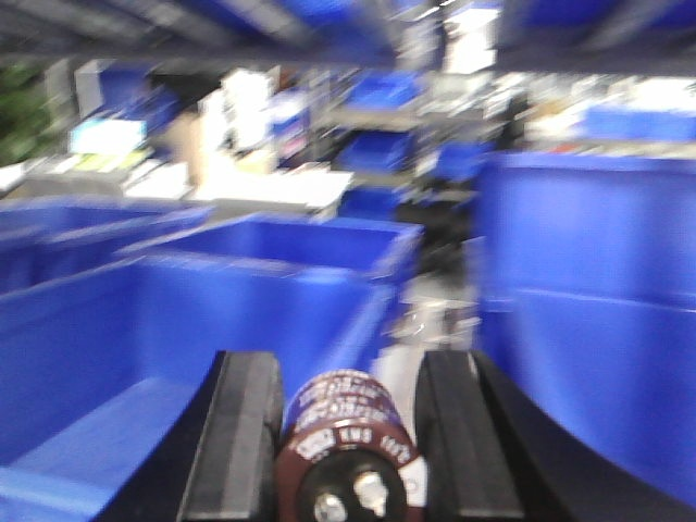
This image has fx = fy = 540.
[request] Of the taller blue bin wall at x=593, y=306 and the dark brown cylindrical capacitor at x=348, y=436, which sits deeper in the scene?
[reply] the taller blue bin wall
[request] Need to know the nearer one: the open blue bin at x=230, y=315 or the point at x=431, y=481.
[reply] the point at x=431, y=481
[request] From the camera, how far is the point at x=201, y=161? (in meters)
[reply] ~1.961 meters
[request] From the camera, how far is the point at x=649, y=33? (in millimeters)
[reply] ~843 millimeters
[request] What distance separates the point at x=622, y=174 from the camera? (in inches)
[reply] ~22.3 inches
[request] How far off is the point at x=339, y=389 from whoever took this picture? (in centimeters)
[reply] ~11.8 centimeters
